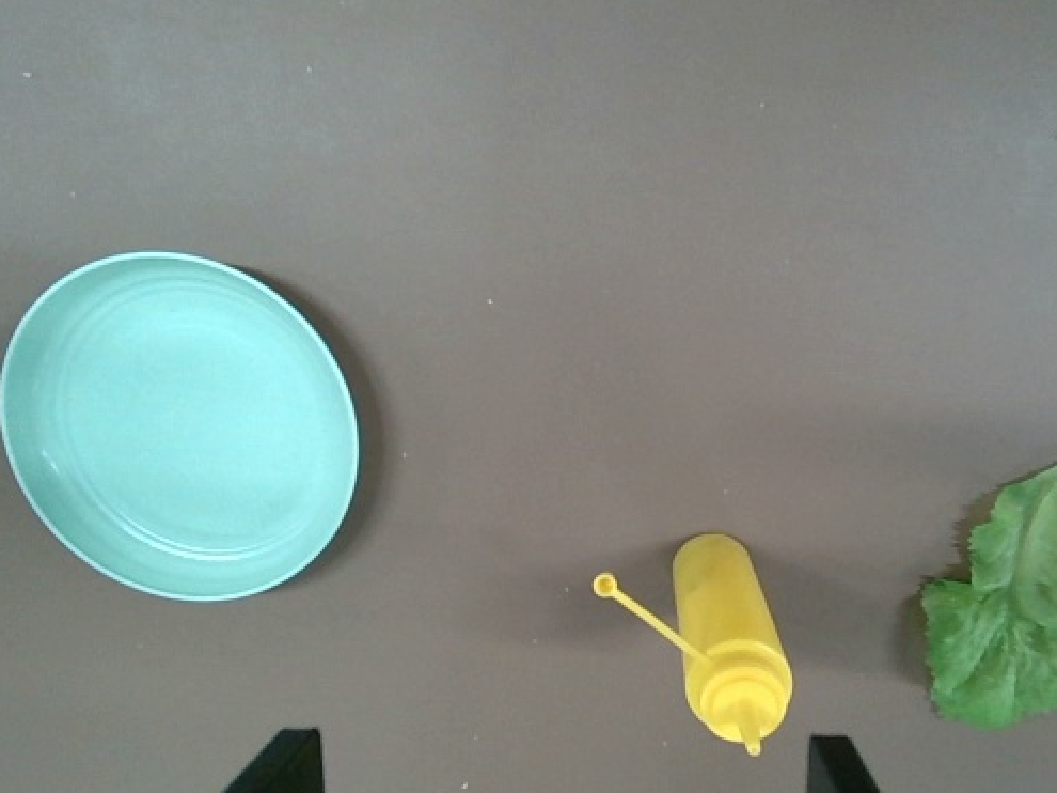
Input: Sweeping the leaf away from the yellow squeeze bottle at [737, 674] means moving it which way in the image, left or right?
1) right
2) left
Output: 1
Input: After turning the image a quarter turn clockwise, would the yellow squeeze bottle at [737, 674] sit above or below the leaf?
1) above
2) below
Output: 1
